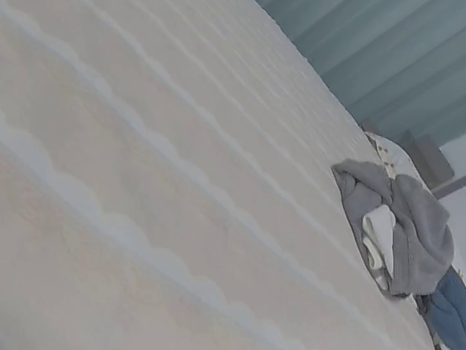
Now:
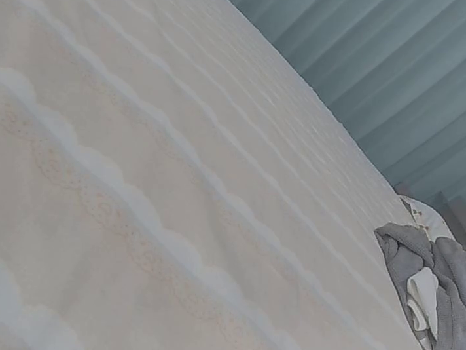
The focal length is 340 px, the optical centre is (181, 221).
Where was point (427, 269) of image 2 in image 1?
[384, 206]
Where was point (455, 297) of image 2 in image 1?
[412, 236]
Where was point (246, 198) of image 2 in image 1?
[169, 134]
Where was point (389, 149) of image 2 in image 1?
[356, 85]
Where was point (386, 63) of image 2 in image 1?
out of view
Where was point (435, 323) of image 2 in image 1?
[391, 261]
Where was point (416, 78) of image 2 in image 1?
[385, 13]
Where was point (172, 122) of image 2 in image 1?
[82, 56]
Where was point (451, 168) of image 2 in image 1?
[420, 105]
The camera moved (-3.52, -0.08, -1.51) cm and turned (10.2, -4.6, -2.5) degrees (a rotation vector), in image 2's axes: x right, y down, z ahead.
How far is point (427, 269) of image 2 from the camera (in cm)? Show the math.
Match in image 1: (384, 206)
Lens distortion: too large to triangulate
Depth by eye ≈ 44.7 cm
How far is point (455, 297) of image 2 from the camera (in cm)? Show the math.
Match in image 1: (412, 236)
Lens distortion: too large to triangulate
Depth by eye ≈ 38.3 cm
